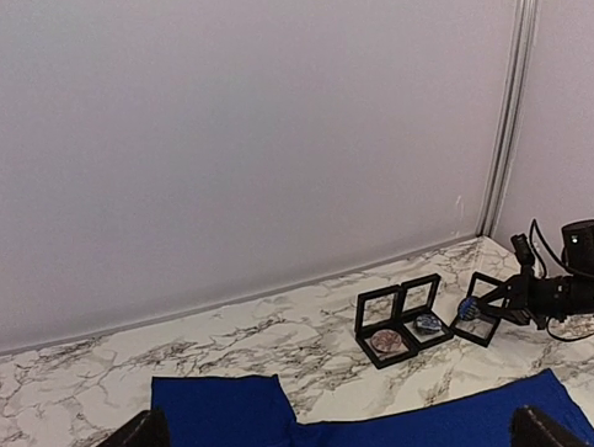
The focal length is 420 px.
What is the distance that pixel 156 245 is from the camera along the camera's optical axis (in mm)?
600

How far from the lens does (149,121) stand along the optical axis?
0.521 meters

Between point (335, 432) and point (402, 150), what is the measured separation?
19.39 inches

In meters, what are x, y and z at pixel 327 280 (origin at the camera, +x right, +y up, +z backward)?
(0.055, -0.102, -0.741)

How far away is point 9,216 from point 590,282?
2.538 feet

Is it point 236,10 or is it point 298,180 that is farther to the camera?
point 298,180

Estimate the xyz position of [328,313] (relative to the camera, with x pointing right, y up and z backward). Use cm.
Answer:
(5.0, -14.3, -64.9)

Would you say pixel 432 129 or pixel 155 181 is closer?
pixel 155 181

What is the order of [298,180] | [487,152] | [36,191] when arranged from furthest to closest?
[487,152] > [298,180] > [36,191]

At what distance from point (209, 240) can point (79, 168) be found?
0.747 ft

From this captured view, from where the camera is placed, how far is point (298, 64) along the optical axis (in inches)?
22.61

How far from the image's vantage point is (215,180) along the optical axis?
0.599 meters

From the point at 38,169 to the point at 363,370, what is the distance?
51.5 cm

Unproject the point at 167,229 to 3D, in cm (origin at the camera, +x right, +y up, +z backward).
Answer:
(-19.2, -0.9, -59.6)

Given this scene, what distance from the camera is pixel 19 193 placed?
1.565 feet

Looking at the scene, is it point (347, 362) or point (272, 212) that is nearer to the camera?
point (347, 362)

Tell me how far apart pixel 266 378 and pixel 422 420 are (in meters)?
0.207

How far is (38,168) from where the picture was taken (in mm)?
478

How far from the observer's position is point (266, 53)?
21.60 inches

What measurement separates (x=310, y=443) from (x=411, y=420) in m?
0.132

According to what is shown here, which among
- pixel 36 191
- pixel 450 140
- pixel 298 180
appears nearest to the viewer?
pixel 36 191

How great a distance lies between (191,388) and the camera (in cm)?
50.0

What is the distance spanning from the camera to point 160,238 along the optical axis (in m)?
0.596
